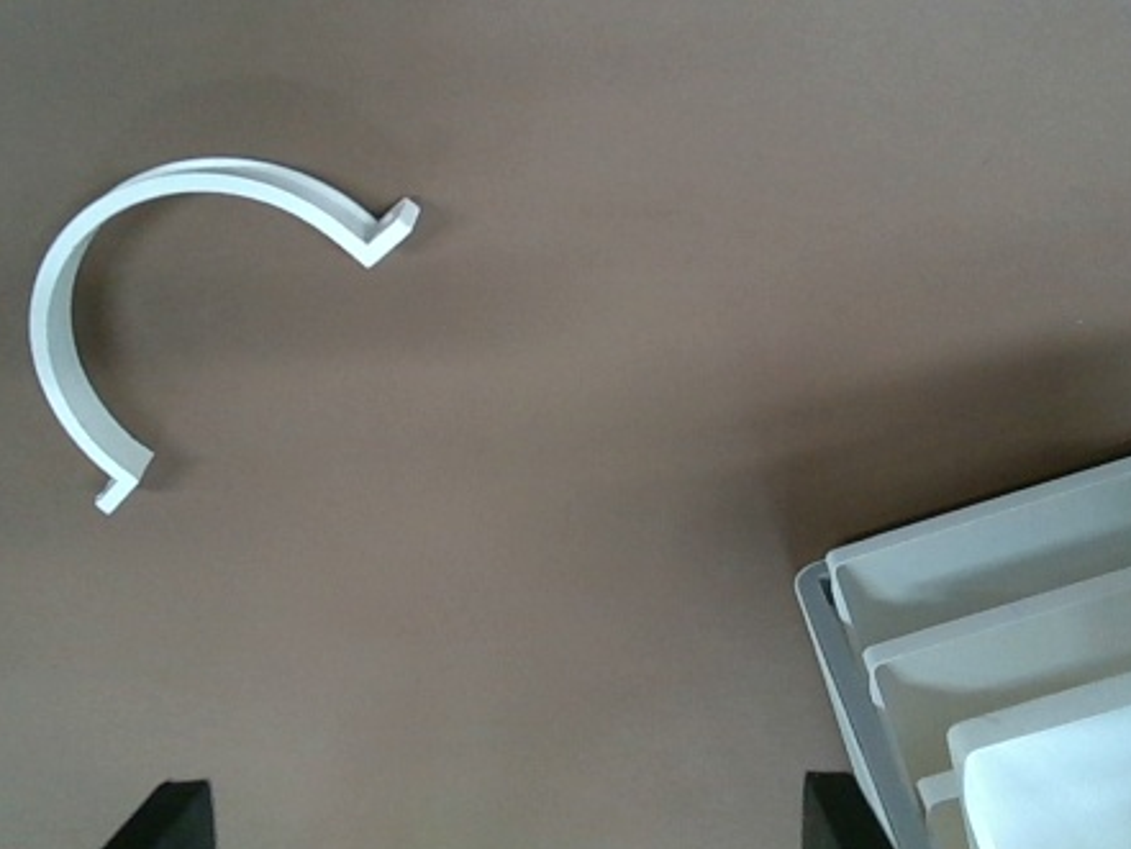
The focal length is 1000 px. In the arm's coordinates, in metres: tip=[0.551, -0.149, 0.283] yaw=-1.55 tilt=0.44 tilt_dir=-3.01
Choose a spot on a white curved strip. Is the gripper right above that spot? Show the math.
White curved strip: at (280, 188)
Spot straight below the gripper: (510, 221)
Error right in the picture ≈ -0.088 m
Error up in the picture ≈ 0.023 m
Picture right, in the arm's axes = (cos(yaw), sin(yaw)) = (cos(-1.55), sin(-1.55)) = (0.021, -1.000)
Picture up, in the arm's axes = (-sin(yaw), cos(yaw)) = (1.000, 0.021)
Move = error right · picture right + error up · picture up = -0.088 · (0.021, -1.000) + 0.023 · (1.000, 0.021) = (0.021, 0.088) m
Target = tip + move = (0.551, -0.149) + (0.021, 0.088) = (0.572, -0.061) m
Distance to move = √(0.021² + 0.088²) = 0.090 m
Lined up (within 0.02 m)? 0.090 ≥ 0.02, so no
